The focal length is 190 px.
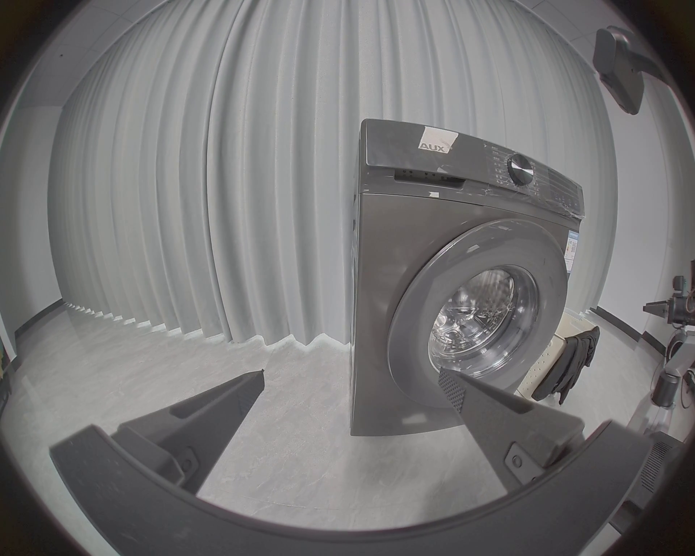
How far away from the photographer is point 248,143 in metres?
0.64

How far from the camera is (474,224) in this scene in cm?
28.3

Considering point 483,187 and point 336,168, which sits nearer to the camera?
point 483,187

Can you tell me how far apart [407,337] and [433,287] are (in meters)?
0.11

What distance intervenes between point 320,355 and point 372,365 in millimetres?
595

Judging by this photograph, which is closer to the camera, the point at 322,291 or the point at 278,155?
the point at 278,155

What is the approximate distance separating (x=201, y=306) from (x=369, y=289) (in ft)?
3.31

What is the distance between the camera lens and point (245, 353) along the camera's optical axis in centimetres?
88.3

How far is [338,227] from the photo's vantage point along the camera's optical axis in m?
0.78

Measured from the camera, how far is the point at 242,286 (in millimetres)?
895

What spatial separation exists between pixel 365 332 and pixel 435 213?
251mm

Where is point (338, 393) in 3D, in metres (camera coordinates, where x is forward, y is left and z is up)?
(0.698, 0.033, -0.475)

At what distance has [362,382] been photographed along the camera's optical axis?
0.41m

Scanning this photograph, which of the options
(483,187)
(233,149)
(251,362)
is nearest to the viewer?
(483,187)

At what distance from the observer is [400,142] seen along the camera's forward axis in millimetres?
240

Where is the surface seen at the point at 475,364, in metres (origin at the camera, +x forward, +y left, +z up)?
(0.417, -0.346, -0.233)

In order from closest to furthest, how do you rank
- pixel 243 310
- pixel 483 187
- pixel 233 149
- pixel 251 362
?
pixel 483 187
pixel 233 149
pixel 251 362
pixel 243 310

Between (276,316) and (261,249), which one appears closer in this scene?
(261,249)

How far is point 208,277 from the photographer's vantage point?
2.733ft

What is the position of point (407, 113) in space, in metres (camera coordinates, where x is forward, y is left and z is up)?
(0.656, -0.272, 0.742)

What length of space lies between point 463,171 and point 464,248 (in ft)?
0.41

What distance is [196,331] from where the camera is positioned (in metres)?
0.97

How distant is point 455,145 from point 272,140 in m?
0.78
